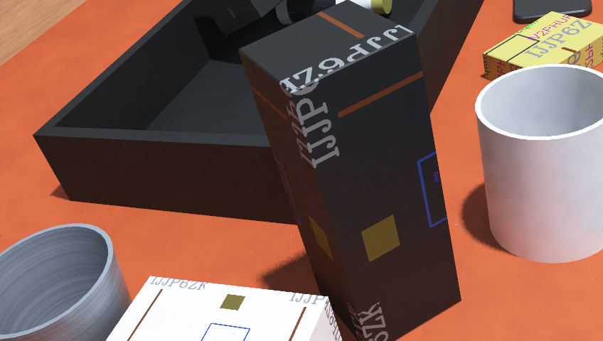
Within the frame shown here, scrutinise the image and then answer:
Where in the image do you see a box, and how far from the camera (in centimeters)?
(547, 45), 60.4 centimeters

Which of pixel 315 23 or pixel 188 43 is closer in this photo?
pixel 315 23

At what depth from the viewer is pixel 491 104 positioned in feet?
1.485

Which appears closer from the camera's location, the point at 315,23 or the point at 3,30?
the point at 315,23

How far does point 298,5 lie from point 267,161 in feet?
1.107

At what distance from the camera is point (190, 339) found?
0.368 meters

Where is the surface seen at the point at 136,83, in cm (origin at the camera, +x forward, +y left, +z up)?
(69.9, 16.4, 8.7)

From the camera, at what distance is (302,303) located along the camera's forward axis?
1.208ft

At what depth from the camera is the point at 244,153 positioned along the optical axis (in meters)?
0.511

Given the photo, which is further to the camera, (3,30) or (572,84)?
(3,30)

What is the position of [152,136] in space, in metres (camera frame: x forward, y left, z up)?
(0.550, 0.117, 0.026)

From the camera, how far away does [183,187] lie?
567 mm

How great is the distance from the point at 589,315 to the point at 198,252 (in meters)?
0.282

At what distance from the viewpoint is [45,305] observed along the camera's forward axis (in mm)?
454

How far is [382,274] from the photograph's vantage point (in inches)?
15.62

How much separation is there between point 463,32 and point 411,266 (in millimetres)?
363

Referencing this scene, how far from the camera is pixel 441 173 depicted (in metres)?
0.545

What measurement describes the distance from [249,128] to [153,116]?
4.79 inches
